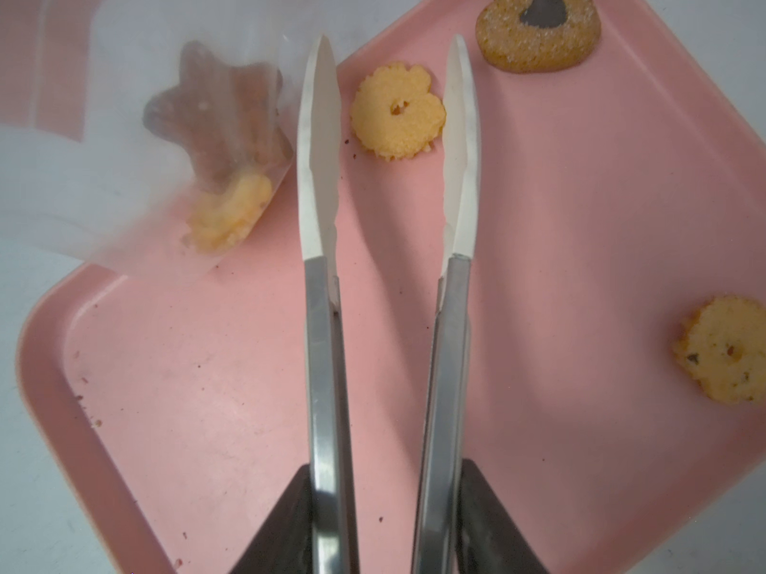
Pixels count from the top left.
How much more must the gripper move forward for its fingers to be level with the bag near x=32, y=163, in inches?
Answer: 4.3
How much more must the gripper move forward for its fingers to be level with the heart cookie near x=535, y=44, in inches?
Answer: 4.9
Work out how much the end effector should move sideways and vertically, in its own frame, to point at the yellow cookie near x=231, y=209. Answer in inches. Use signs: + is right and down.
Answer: (-2.5, -2.3)
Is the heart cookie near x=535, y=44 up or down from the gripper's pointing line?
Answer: up
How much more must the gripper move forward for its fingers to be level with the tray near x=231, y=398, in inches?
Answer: 2.0
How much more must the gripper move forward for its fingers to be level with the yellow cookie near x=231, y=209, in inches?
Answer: 3.2
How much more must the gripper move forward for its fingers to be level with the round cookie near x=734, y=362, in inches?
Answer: 1.8
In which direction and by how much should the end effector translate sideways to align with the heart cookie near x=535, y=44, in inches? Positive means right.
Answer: +3.0
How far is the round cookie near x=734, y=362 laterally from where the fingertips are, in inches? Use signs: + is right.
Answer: +5.8
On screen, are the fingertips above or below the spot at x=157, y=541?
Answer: above
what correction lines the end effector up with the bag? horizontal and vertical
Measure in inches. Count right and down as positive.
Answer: (-6.7, -2.8)
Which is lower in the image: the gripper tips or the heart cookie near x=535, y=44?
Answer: the gripper tips
